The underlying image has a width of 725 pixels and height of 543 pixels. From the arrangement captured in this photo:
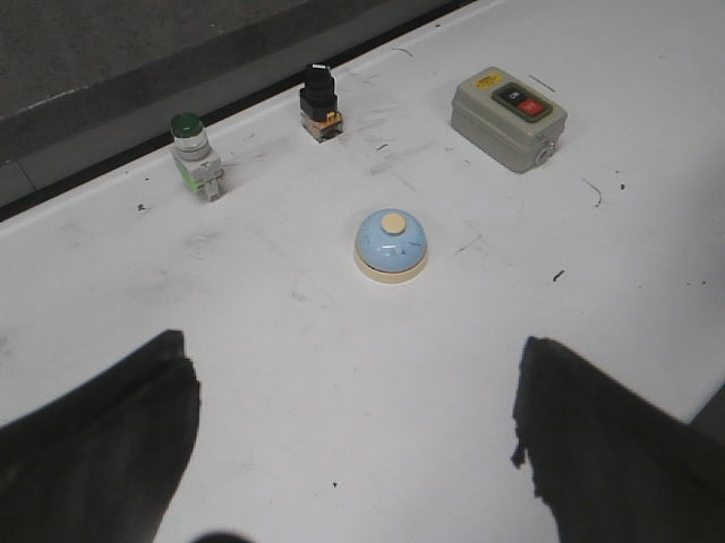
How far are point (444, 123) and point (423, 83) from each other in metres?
0.069

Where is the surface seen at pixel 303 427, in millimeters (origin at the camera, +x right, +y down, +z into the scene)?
(-42, 125, 385)

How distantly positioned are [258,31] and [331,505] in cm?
41.1

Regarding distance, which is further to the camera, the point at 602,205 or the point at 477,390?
the point at 602,205

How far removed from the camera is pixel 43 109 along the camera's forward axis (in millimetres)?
443

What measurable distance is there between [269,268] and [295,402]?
119 mm

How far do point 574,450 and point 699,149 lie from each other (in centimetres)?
57.3

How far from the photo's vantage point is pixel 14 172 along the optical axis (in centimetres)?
47.8

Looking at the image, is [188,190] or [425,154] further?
[425,154]

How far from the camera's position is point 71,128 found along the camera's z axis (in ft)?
1.536

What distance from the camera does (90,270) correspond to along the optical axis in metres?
0.459

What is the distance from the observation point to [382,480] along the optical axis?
364 millimetres

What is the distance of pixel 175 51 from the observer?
484 mm

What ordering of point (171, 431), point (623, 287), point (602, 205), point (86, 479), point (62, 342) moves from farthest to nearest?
point (602, 205) > point (623, 287) > point (62, 342) > point (171, 431) > point (86, 479)

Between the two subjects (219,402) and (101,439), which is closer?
(101,439)

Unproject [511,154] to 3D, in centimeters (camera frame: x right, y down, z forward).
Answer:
(13.9, -8.7, 52.4)

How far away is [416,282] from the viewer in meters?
0.459

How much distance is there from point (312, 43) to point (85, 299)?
341mm

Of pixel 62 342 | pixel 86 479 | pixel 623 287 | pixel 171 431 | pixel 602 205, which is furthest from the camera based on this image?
pixel 602 205

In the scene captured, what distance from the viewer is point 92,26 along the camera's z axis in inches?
19.85

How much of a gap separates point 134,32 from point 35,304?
250mm

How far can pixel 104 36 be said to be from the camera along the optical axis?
495 mm

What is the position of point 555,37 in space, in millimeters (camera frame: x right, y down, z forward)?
(232, -252, 675)
